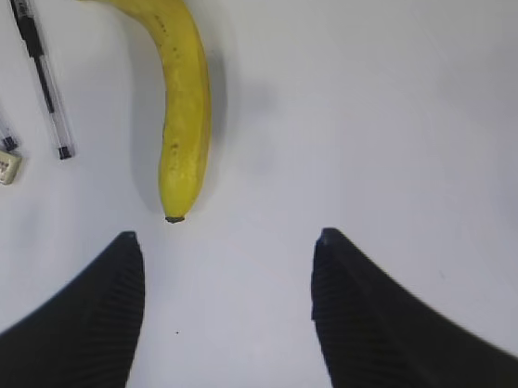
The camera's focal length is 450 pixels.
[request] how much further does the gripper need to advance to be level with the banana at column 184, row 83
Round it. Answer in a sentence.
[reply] The forward distance from the fingertips along the approach axis to the banana at column 184, row 83 is 21 cm.
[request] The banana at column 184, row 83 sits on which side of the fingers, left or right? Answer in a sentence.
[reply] With the gripper as reference, the banana at column 184, row 83 sits to the left.
